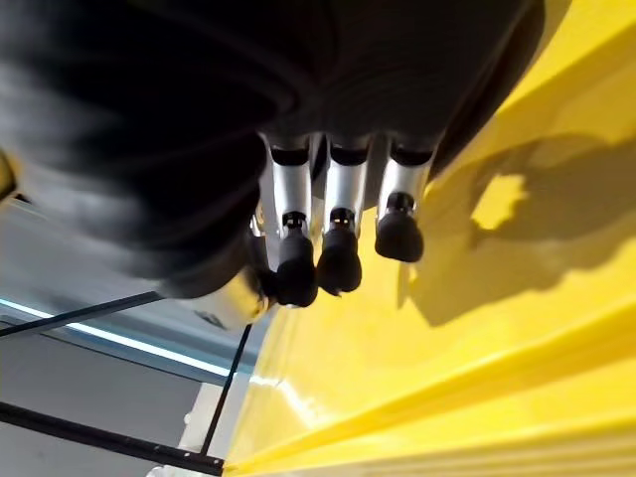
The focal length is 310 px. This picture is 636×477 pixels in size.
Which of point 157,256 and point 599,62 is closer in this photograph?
point 157,256

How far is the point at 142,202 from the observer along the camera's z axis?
60 mm

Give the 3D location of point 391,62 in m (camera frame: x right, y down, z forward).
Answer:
(0.019, -0.040, 0.067)

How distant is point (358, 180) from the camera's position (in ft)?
0.364

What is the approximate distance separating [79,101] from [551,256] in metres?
0.121

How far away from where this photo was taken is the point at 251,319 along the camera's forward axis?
0.112m

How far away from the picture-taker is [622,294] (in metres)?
0.073

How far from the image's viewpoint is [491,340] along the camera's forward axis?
0.333ft

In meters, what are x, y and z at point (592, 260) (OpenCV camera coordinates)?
(0.077, 0.002, 0.083)

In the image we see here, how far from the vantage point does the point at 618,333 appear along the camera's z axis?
0.071 metres

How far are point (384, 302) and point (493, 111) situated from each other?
10.6 centimetres

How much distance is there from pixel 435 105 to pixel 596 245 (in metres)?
0.057

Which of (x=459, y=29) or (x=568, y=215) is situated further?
(x=568, y=215)

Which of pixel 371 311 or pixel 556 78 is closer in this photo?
pixel 556 78

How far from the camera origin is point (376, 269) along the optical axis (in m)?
0.200

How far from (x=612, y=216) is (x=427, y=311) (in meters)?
0.071

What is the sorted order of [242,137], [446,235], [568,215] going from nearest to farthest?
[242,137]
[568,215]
[446,235]

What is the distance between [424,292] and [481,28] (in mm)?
104

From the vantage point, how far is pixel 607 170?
88 mm

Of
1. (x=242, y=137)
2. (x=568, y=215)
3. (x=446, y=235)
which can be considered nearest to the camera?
(x=242, y=137)

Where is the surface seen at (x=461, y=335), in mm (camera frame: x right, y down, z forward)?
(57, 30, 114)

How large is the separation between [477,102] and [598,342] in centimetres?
7.8

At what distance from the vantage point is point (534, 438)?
0.058 m
